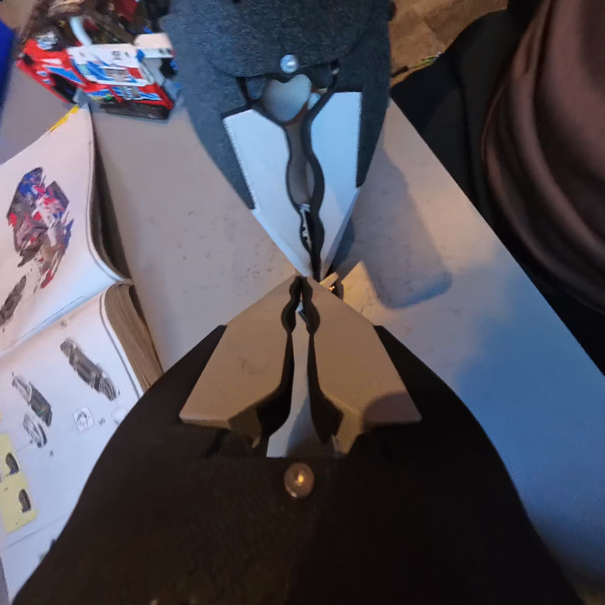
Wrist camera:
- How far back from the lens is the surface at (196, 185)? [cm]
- 23.6cm.
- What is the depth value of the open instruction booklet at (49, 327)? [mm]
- 217mm.
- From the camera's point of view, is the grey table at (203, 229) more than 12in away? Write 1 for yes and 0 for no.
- 0
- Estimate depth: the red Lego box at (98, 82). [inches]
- 10.2in.
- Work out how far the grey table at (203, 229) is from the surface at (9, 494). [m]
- 0.272m.
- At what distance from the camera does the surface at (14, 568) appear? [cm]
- 20.3cm.
